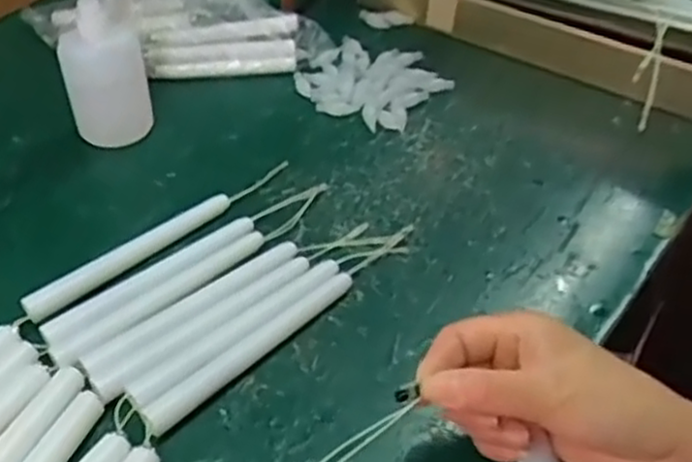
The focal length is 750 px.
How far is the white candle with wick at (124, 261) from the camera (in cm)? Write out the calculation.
Edge pixels: (25, 313), (230, 203)
Actual size ≈ 15.0 cm
Size in pixels = √((230 − 25)² + (313 − 203)²) = 233 px
Distance = focal length × actual size ÷ size in pixels = 750 × 15.0 ÷ 233 = 48.3 cm
